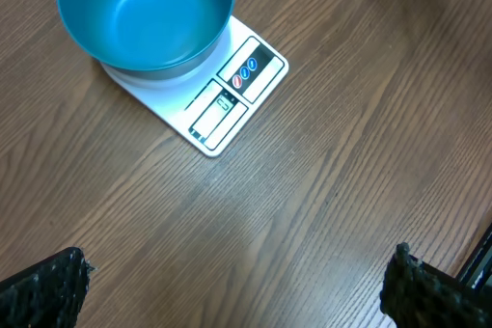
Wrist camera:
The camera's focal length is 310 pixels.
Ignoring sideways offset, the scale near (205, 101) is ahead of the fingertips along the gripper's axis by 11.1 in.
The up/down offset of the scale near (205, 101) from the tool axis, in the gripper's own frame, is 1.3 in down.
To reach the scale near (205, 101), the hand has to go left.
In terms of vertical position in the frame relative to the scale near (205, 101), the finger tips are further down.
